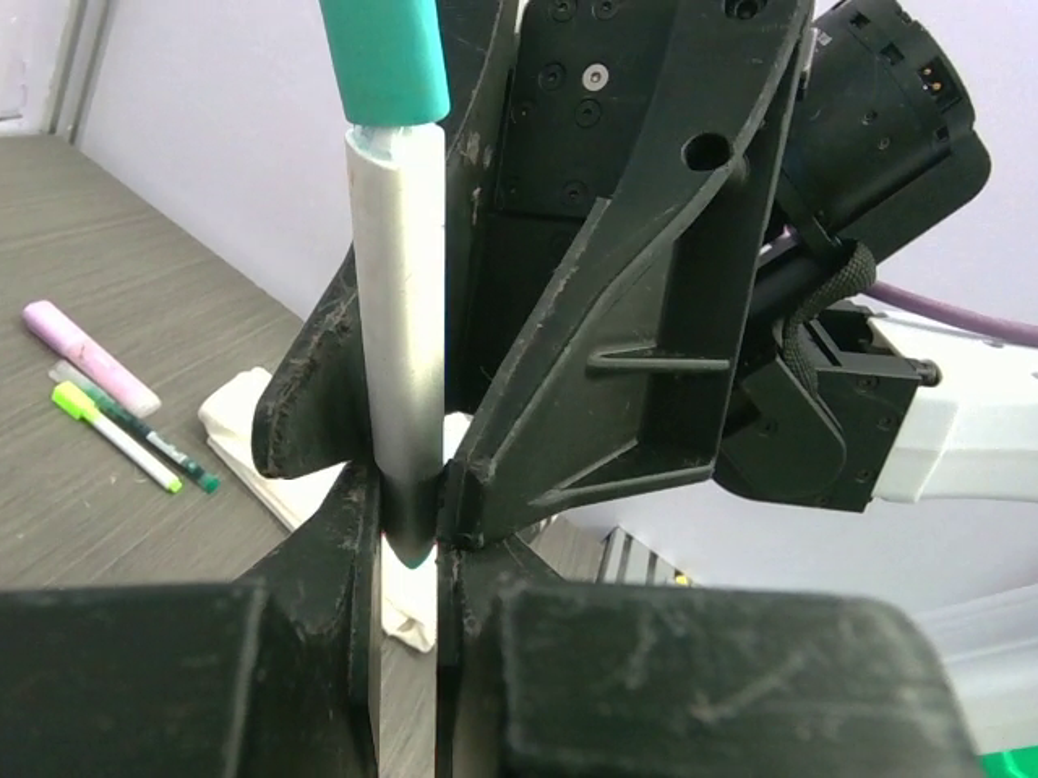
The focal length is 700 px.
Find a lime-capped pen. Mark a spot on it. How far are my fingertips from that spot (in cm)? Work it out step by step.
Where the fingertips would meet: pixel (406, 477), depth ≈ 14.9 cm
Lime-capped pen: pixel (72, 401), depth ≈ 46.2 cm
Ahead = object depth - fingertip depth = 46.2 - 14.9 = 31.3 cm
Right of the fingertips ≈ -22.7 cm
Down from the fingertips ≈ -1.3 cm
Straight-line distance = √(ahead² + right² + down²) = √(31.3² + (-22.7)² + (-1.3)²) = 38.7 cm
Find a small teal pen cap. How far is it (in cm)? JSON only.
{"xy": [381, 31], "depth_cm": 7.5}
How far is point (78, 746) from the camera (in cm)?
3.0
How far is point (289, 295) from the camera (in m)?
0.726
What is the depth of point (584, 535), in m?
0.669
